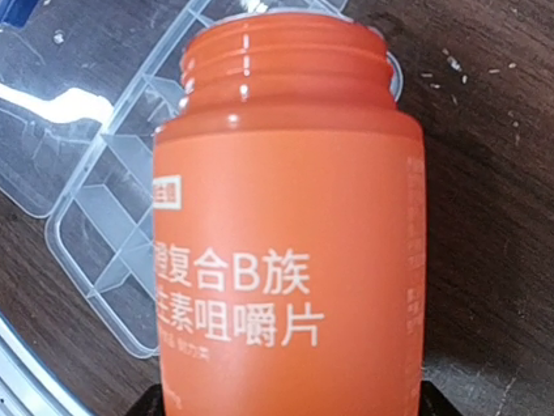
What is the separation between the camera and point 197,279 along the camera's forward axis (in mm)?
64

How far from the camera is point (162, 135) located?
7.1 cm

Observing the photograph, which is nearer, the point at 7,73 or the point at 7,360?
the point at 7,73

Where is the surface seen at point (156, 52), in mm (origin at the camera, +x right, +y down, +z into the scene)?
(-43, -54, 147)

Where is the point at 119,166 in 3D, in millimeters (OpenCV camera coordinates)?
(-59, -15, 158)

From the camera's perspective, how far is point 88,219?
6.59 inches

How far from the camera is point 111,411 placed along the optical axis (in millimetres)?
179

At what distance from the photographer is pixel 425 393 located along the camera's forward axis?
0.078 metres

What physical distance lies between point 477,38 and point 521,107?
2.4 centimetres

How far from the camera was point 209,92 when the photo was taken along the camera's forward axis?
0.069 meters

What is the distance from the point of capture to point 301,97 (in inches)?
2.51

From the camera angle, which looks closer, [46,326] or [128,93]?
[128,93]

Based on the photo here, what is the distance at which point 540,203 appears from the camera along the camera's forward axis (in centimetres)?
11.1

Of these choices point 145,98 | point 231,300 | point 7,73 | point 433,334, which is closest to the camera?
point 231,300

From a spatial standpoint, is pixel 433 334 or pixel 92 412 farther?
pixel 92 412

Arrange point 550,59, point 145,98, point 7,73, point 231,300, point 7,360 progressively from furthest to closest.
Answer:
point 7,360, point 7,73, point 145,98, point 550,59, point 231,300

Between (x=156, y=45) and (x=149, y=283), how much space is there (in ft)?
0.284

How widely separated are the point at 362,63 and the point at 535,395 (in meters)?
0.119

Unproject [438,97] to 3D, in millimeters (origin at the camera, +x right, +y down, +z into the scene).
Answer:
(46, -31, 118)

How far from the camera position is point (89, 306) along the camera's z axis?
17.4cm

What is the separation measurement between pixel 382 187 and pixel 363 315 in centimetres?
1.9

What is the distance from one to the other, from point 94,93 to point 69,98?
0.048 ft

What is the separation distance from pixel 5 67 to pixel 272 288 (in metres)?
0.193
